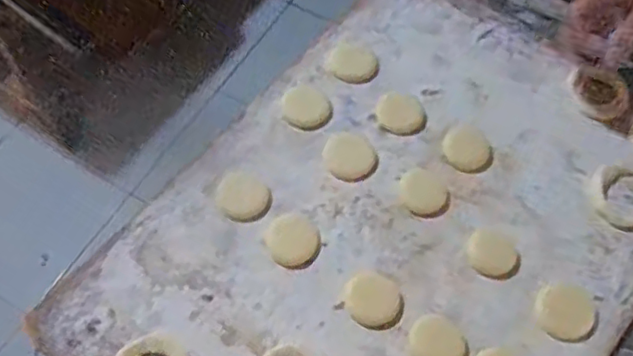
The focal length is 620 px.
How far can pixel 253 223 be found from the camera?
0.586 m

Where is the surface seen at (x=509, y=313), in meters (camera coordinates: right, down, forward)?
(0.172, 0.122, 0.550)

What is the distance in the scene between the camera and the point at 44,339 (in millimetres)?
525

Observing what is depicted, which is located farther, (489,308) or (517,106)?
(517,106)

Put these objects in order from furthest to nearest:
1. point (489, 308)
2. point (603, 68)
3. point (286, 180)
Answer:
point (603, 68)
point (286, 180)
point (489, 308)

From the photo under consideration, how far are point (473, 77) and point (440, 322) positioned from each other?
28.1 centimetres

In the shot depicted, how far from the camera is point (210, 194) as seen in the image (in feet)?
1.965

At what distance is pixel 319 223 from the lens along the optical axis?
589 millimetres

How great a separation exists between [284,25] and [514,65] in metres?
0.253

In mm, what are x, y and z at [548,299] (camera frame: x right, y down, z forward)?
(209, 111, 560)

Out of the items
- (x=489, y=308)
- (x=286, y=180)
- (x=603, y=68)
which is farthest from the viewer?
(x=603, y=68)

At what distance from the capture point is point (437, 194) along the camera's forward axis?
61.2cm

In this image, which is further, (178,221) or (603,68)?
(603,68)

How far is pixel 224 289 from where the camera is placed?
1.815ft

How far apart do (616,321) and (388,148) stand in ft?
0.868

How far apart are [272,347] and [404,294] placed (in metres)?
0.129

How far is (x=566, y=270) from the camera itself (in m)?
0.576

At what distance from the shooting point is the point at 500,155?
63.5cm

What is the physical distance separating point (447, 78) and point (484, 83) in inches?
1.55

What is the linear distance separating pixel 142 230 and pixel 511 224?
1.147 ft

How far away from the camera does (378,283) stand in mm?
563

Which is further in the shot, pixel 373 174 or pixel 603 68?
pixel 603 68

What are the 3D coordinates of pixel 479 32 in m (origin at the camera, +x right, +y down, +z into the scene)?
(0.180, -0.160, 0.718)
